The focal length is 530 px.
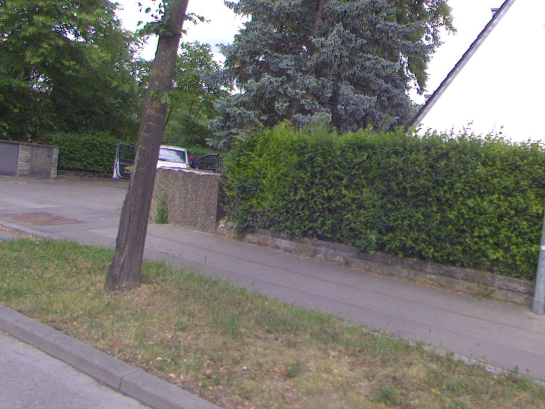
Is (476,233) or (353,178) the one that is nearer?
(476,233)

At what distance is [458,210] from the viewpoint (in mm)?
7084

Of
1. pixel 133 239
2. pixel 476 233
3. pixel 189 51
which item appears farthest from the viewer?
pixel 189 51

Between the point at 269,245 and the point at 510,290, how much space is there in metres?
4.31

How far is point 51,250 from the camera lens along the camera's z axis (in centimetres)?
820

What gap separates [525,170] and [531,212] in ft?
1.93

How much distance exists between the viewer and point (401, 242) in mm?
7679

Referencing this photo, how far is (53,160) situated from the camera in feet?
67.8

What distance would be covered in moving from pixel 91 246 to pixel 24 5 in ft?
41.2

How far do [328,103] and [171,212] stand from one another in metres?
9.22

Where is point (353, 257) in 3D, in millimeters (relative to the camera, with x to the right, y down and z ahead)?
(1297, 817, 8334)

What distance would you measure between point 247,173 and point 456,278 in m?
4.38

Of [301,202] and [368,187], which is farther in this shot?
[301,202]

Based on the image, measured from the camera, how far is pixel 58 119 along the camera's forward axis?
22.4m

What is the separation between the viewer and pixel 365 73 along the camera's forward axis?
54.6ft

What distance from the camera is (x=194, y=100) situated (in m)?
26.5

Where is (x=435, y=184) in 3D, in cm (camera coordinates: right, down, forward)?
(236, -27, 742)

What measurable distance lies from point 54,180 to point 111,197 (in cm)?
506

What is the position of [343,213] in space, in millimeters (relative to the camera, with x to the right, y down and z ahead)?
(1146, 139, 8500)

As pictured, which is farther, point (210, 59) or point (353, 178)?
point (210, 59)

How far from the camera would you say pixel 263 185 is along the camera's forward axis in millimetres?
9652

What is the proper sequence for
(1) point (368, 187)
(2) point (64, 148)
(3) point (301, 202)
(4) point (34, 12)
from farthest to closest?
(2) point (64, 148)
(4) point (34, 12)
(3) point (301, 202)
(1) point (368, 187)

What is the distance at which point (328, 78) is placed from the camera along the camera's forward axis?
54.1 feet
